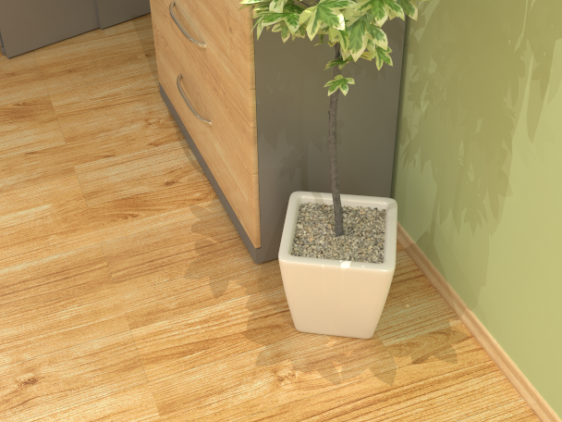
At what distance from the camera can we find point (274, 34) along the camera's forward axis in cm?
212

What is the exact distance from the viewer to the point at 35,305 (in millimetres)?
2472

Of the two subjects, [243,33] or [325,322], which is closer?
[243,33]

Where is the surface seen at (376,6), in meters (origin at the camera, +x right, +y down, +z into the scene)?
(0.19, -0.41, 1.66)

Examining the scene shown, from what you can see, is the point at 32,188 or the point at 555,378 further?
the point at 32,188

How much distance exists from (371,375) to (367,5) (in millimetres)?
1060

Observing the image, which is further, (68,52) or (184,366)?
(68,52)

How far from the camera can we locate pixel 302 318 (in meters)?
2.33

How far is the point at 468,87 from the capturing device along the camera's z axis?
2.09m

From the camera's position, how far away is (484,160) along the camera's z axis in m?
2.11

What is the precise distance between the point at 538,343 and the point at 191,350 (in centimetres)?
92

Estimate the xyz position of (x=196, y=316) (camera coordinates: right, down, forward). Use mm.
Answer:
(-251, 314, 2436)

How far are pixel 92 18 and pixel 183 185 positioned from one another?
1.34m

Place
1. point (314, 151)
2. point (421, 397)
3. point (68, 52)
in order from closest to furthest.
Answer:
point (421, 397) < point (314, 151) < point (68, 52)

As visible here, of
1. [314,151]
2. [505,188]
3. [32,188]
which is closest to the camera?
[505,188]

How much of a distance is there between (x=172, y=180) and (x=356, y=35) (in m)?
1.37

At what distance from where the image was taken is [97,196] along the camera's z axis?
113 inches

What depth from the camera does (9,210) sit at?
2.82 m

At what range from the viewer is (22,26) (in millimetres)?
3621

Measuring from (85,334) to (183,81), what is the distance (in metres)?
1.01

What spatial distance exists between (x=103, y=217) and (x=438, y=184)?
1140mm

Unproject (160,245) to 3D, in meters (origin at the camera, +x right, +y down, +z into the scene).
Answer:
(-0.40, 0.11, 2.68)

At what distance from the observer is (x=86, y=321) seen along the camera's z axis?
2.42 m
